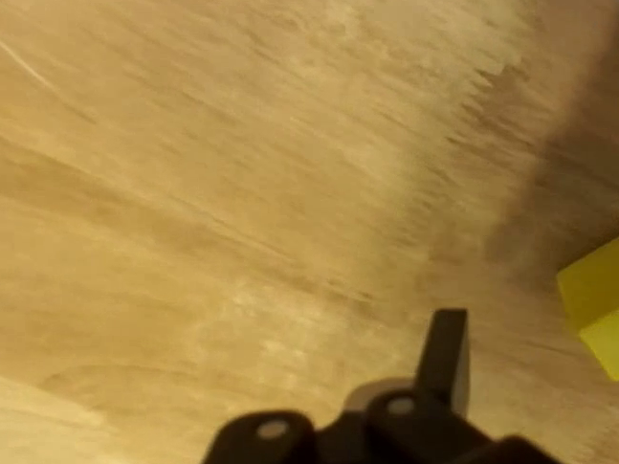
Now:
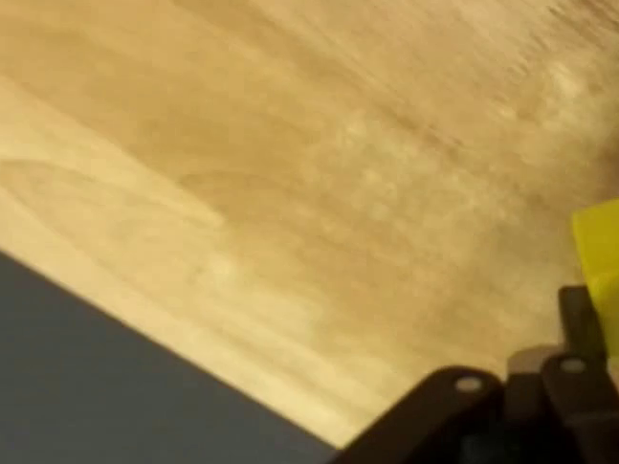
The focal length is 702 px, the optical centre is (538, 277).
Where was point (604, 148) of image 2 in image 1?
[537, 278]
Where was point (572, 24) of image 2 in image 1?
[477, 151]
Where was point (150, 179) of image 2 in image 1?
[6, 387]
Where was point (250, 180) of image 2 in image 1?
[127, 371]
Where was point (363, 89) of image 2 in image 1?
[242, 254]
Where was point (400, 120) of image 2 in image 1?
[293, 281]
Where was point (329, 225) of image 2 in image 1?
[232, 404]
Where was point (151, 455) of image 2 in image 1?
out of view
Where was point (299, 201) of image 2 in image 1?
[192, 384]
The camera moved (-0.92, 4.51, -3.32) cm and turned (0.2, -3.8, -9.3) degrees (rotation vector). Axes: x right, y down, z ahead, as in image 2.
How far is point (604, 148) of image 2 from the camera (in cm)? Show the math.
Match in image 1: (537, 278)
Lens distortion: small
Without the rotation = (537, 278) rotated by (-0.2, 3.8, 9.3) degrees = (583, 284)
Shift in y = 284 - 148 = 136 px
Pixels from centre = 284 - 277 = 7 px
Depth = (focal length * move down - pixels from centre * move ahead) / shift = (702 * 4.51 - 7 * (-3.32)) / 136 = (3166.02 - (-23.24)) / 136 = 3189.26 / 136 = 23.5 cm
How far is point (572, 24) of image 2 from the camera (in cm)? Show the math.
Match in image 1: (477, 151)
Lens distortion: small
Without the rotation = (477, 151) rotated by (-0.2, 3.8, 9.3) degrees = (544, 149)
Shift in y = 149 - 24 = 125 px
Pixels from centre = 149 - 277 = -128 px
Depth = (focal length * move down - pixels from centre * move ahead) / shift = (702 * 4.51 - (-128) * (-3.32)) / 125 = (3166.02 - 424.96) / 125 = 2741.06 / 125 = 21.9 cm
